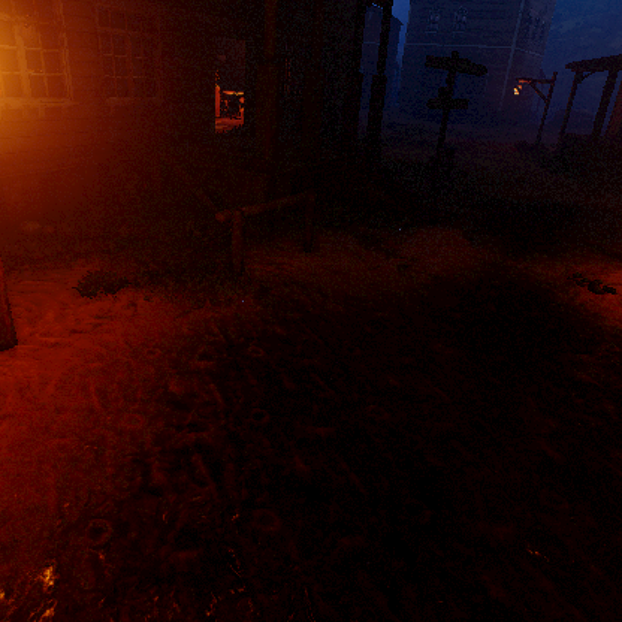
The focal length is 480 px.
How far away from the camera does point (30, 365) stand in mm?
4391

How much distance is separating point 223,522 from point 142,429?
3.58 feet

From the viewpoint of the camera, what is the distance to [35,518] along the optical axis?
9.89ft

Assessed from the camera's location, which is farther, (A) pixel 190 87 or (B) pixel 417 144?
(B) pixel 417 144

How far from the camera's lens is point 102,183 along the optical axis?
8.61 metres

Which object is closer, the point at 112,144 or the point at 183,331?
the point at 183,331

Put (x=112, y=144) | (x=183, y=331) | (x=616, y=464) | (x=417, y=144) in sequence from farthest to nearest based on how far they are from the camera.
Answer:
(x=417, y=144) > (x=112, y=144) > (x=183, y=331) > (x=616, y=464)

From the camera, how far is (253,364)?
464 centimetres

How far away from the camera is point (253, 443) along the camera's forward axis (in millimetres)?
3707

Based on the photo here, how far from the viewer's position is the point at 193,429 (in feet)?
12.4

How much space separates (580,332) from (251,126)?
9.22 m

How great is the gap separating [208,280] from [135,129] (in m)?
4.49

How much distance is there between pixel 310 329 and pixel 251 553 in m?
2.69

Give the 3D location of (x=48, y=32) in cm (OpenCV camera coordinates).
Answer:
(-397, -423, 703)

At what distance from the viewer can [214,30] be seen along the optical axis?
31.8 ft

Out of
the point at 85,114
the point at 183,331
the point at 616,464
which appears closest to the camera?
the point at 616,464

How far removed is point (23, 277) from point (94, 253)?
3.48ft

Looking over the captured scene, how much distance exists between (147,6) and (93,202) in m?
3.61

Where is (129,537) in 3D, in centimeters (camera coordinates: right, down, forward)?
(-107, 133, 293)

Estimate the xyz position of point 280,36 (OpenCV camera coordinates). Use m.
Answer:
(-0.79, -7.11, 11.96)

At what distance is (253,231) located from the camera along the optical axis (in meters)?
8.04

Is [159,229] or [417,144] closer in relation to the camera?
[159,229]

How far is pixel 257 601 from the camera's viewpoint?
265 cm
